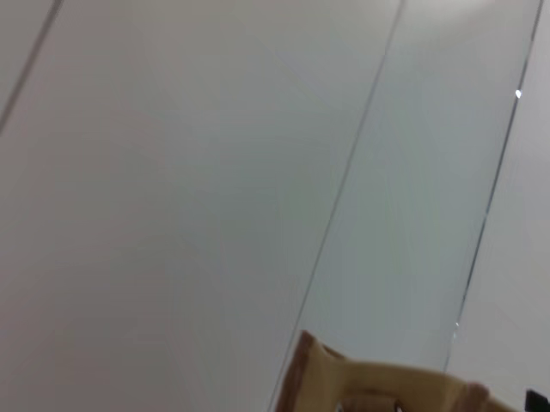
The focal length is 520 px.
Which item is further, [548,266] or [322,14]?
[548,266]

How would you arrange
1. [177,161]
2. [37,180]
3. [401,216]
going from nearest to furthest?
[37,180] < [177,161] < [401,216]

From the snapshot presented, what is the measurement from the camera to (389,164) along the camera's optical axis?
0.754 metres

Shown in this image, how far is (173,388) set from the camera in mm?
537

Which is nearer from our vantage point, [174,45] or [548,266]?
[174,45]

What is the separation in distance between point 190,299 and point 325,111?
0.948 ft

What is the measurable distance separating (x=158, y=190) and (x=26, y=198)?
0.122 meters

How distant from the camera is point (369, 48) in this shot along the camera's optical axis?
704 mm

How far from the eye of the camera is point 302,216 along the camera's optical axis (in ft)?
2.117

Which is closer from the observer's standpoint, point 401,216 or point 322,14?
point 322,14

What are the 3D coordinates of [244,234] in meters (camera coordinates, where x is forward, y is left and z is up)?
(0.584, 0.028, -0.030)

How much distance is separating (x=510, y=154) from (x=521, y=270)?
215mm

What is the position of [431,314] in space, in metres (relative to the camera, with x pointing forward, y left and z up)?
(0.863, -0.266, -0.175)

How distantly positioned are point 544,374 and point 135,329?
657 mm

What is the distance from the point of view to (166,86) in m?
0.509

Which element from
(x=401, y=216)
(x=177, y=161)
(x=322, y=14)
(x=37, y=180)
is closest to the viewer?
(x=37, y=180)

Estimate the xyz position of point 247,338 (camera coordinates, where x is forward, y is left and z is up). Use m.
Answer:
(0.600, 0.024, -0.150)

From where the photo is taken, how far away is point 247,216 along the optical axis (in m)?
0.586

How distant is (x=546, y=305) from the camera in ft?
2.792

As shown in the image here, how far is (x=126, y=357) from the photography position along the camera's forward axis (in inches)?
19.69

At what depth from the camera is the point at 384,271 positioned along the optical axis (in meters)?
0.768

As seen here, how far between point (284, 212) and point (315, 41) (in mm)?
211

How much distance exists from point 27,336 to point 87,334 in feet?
0.168
